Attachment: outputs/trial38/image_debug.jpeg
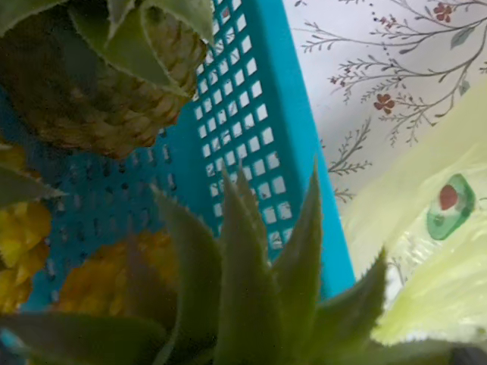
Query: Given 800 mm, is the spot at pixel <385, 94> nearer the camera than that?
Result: Yes
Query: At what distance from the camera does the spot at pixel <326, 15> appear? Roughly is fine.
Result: Looks like 331 mm.
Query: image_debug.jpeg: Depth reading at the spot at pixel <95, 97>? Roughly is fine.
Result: It's 186 mm away.
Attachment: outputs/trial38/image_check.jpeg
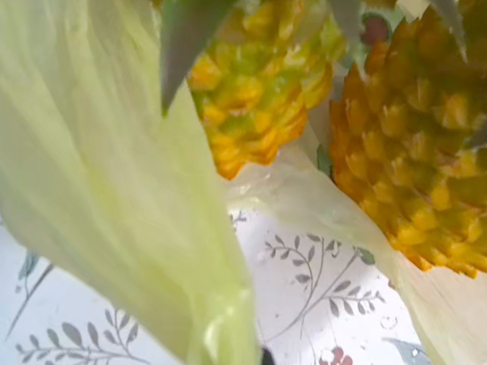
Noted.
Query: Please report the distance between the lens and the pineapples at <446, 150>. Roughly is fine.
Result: 150 mm or so.
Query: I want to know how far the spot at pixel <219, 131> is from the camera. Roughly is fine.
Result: Maybe 178 mm.
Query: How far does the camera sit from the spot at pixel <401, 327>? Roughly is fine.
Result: About 250 mm from the camera.
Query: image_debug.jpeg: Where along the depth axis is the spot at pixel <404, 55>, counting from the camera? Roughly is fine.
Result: 338 mm, roughly.
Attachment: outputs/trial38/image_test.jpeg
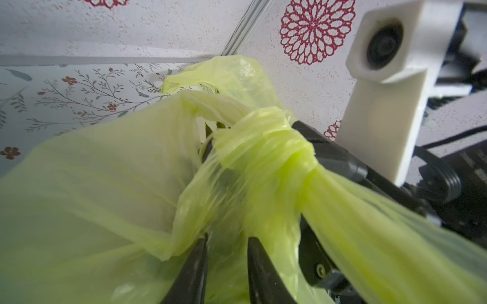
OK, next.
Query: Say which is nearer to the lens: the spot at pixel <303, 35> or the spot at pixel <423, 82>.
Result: The spot at pixel <423, 82> is closer to the camera.
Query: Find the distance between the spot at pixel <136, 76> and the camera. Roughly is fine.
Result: 381 mm.
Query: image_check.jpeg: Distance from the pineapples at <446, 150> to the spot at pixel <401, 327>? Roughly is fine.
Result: Approximately 123 mm.
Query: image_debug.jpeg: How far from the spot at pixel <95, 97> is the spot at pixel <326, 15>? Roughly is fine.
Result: Roughly 198 mm in a straight line.
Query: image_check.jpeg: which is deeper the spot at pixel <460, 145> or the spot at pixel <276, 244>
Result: The spot at pixel <276, 244> sits farther back.
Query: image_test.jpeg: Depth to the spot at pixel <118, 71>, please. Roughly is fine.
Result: 361 mm, roughly.
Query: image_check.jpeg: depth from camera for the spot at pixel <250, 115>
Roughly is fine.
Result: Close to 167 mm.
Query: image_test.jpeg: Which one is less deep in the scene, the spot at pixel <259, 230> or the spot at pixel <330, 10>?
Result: The spot at pixel <259, 230> is closer.
